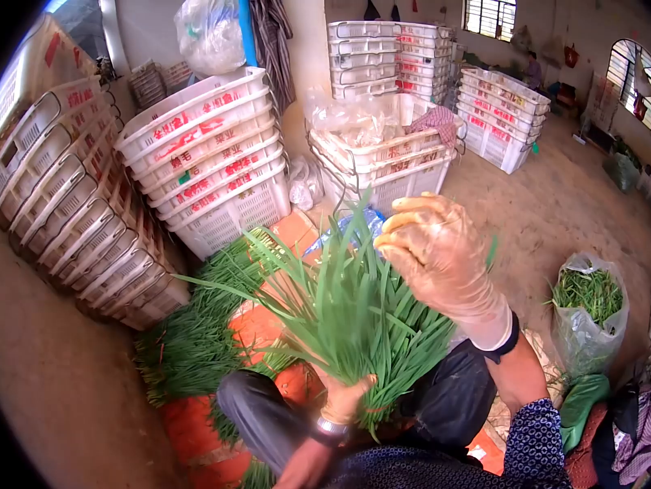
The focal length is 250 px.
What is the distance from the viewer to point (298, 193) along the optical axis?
1282 mm

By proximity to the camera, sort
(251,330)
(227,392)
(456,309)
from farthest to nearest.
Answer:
(251,330) → (227,392) → (456,309)

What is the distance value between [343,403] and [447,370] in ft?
0.93

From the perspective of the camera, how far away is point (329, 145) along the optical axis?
103.5 cm

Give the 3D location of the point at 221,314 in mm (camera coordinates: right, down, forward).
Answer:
(-456, 301, 997)

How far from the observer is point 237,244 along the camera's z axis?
1.19 m

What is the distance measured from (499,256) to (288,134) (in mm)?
1326

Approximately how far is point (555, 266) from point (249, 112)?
181.2 cm

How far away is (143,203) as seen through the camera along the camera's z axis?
83.6cm

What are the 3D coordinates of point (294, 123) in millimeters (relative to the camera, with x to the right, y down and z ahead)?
(-178, -657, 1245)

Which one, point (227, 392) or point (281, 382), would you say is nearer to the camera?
point (227, 392)

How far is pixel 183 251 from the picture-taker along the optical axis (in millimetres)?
1066

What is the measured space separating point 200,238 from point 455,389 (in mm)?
1143

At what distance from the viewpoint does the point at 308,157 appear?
1.32m

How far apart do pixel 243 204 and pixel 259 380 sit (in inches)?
32.62

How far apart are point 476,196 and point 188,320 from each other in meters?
1.72

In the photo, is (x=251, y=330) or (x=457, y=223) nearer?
(x=457, y=223)

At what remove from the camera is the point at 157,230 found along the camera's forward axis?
885 millimetres

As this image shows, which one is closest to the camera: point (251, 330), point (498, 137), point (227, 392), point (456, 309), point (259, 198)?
point (456, 309)

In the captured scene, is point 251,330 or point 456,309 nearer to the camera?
point 456,309

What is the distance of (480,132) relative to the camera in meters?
1.48

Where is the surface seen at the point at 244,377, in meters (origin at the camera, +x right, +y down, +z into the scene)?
(-0.189, 0.299, 0.488)

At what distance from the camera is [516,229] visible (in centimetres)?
116.7
